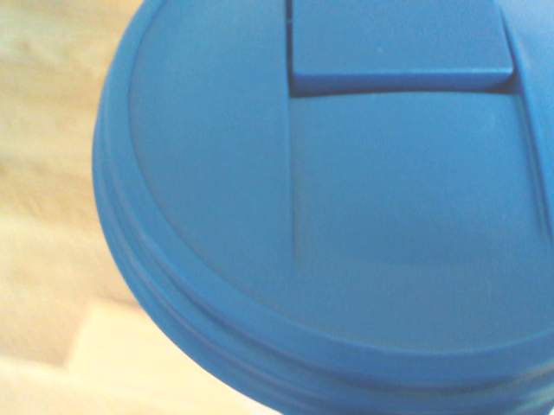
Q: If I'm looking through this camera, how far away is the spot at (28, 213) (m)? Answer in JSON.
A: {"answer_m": 0.385}
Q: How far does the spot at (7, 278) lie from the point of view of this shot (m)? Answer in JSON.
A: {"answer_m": 0.361}
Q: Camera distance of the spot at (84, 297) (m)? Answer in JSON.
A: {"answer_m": 0.361}
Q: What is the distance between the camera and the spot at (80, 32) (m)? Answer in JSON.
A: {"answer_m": 0.467}
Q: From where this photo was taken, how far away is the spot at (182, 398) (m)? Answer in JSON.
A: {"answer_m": 0.341}
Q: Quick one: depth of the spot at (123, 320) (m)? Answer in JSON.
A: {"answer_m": 0.358}
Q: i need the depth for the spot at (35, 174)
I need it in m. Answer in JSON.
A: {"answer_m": 0.400}
